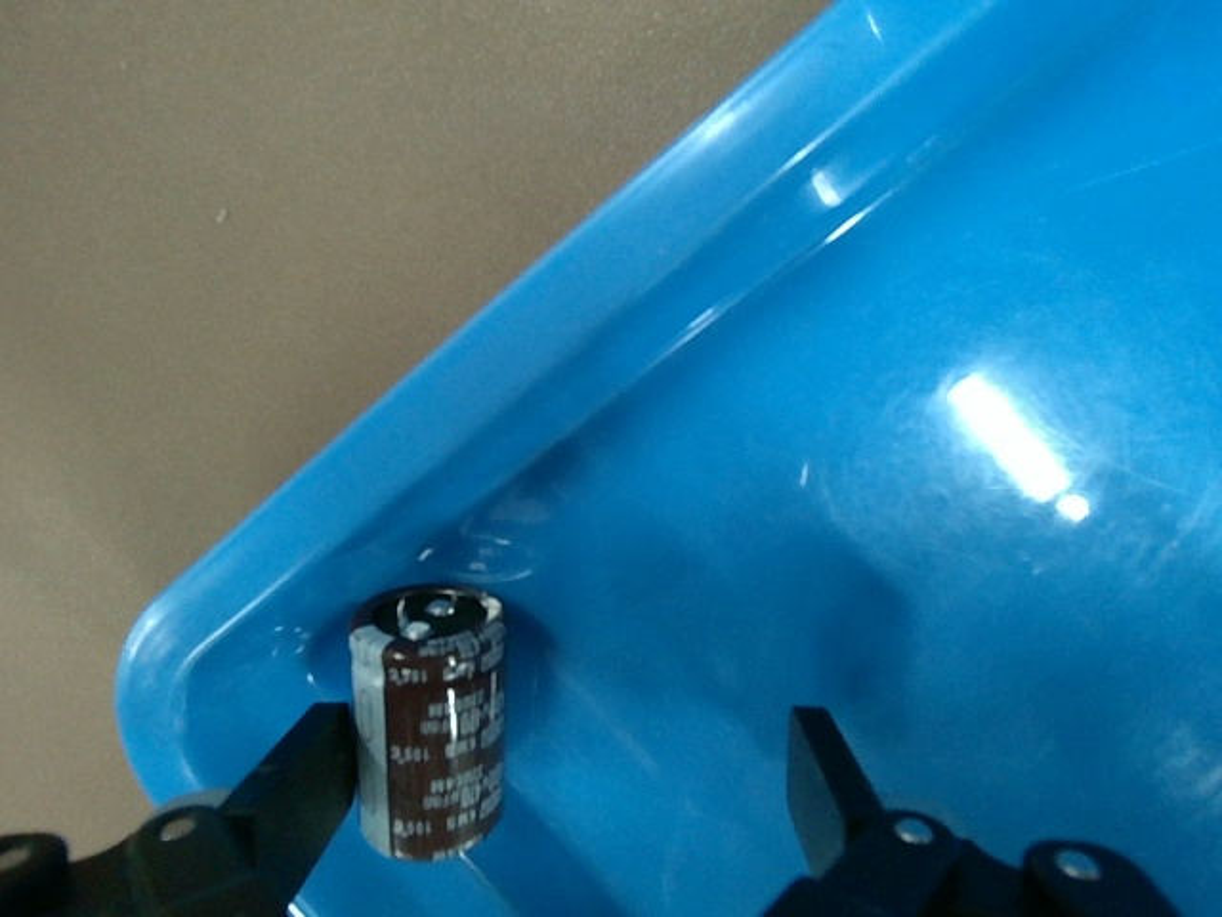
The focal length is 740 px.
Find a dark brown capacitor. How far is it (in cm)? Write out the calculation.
Pixel: (436, 738)
Edges: (427, 585), (427, 860)
Span in pixels = 860 - 585 = 275 px
Physical span: about 5.3 cm
Depth = focal length * physical span / span in pixels = 740 * 5.3 / 275 = 14.3 cm
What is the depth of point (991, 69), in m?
0.110
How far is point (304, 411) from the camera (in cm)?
15.5
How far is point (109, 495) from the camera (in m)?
0.169
